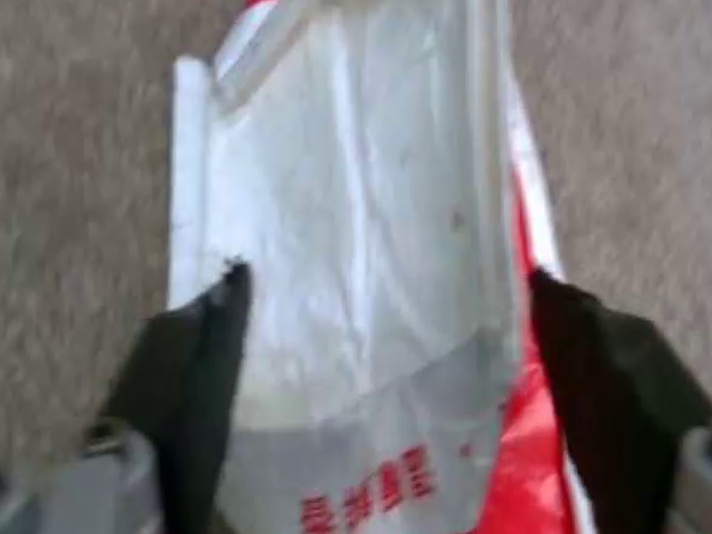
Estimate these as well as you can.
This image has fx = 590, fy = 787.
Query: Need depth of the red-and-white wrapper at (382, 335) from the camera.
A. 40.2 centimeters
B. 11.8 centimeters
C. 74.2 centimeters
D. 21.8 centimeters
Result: B.
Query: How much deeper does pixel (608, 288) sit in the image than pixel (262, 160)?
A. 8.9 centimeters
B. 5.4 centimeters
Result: B.
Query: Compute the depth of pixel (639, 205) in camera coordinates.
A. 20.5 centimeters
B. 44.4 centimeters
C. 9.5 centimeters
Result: A.
